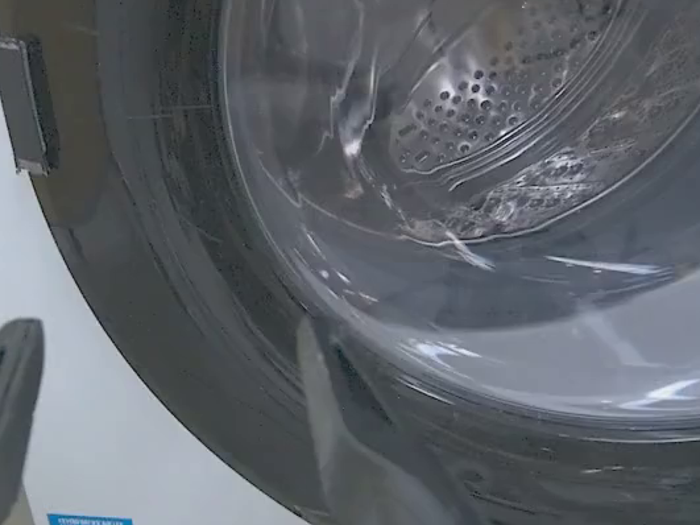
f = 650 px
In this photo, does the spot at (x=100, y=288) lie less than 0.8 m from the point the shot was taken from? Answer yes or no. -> Yes
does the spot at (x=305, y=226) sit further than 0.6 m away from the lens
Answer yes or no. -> No
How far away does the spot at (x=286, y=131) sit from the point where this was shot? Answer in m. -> Depth: 0.360 m.
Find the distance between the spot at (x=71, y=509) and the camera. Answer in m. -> That's 0.451 m.
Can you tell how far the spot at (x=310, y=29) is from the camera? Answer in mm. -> I'd say 344 mm.
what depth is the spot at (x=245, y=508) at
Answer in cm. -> I'd say 46.1 cm.
